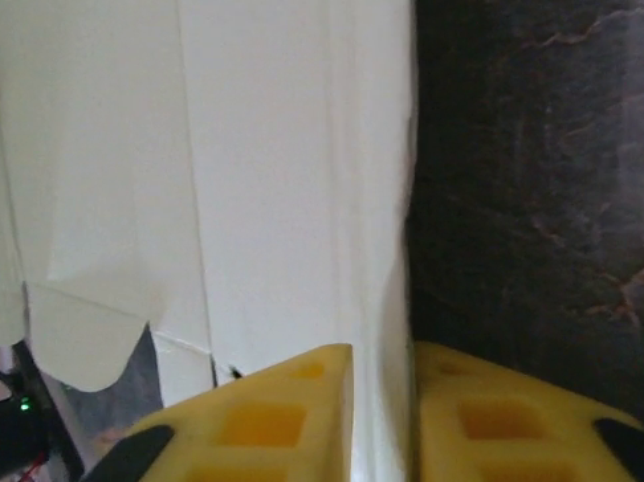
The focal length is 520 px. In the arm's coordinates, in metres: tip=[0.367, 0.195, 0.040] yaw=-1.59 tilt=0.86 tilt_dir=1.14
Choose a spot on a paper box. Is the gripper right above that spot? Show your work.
Paper box: pixel (267, 122)
Where the gripper would land: (452, 329)
Error right in the picture ≈ -0.053 m
Error up in the picture ≈ 0.041 m
Picture right, in the arm's axes = (cos(yaw), sin(yaw)) = (cos(-1.59), sin(-1.59)) = (-0.019, -1.000)
Picture up, in the arm's axes = (-sin(yaw), cos(yaw)) = (1.000, -0.019)
Move = error right × picture right + error up × picture up = -0.053 × (-0.019, -1.000) + 0.041 × (1.000, -0.019) = (0.042, 0.052) m
Target = tip + move = (0.367, 0.195) + (0.042, 0.052) = (0.409, 0.247) m
Length of the move = √(0.042² + 0.052²) = 0.067 m
Lined up (within 0.02 m)? 0.067 ≥ 0.02, so no
